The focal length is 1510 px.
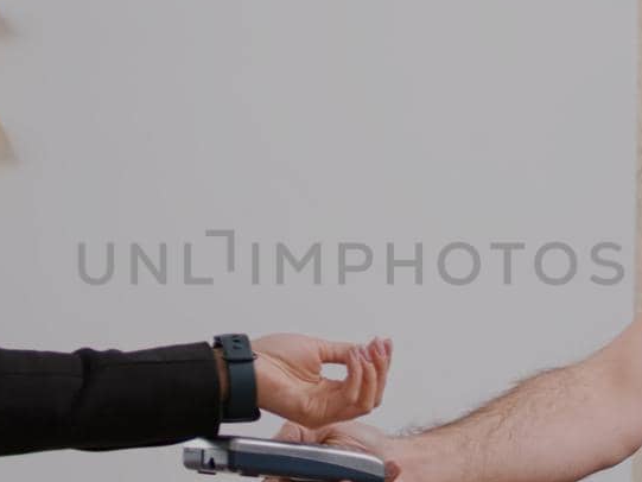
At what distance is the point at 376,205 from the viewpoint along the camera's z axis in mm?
2300

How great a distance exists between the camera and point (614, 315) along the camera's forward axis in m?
2.18

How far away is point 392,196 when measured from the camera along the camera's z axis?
229cm

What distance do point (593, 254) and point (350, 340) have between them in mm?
394

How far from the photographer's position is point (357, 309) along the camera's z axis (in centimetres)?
231

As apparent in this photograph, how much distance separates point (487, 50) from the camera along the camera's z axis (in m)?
2.23

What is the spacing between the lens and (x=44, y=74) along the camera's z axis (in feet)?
8.10

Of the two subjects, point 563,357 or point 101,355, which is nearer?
point 101,355

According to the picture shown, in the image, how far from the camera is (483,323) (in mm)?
2245

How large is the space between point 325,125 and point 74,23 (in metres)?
0.46

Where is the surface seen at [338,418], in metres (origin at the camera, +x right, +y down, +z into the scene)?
(0.02, 0.18, 1.51)

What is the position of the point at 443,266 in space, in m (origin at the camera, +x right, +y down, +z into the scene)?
(0.18, 0.04, 2.26)

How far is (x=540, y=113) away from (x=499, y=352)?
356 millimetres

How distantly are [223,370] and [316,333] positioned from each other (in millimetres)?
956

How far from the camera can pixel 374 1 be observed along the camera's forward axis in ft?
7.51

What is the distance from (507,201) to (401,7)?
0.33 metres

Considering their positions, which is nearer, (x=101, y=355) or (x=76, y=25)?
(x=101, y=355)

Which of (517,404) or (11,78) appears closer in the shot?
(517,404)

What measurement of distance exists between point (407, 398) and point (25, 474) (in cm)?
67

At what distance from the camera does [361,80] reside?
2299 mm

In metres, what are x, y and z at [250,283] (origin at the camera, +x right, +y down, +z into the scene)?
(-0.11, 0.07, 2.37)
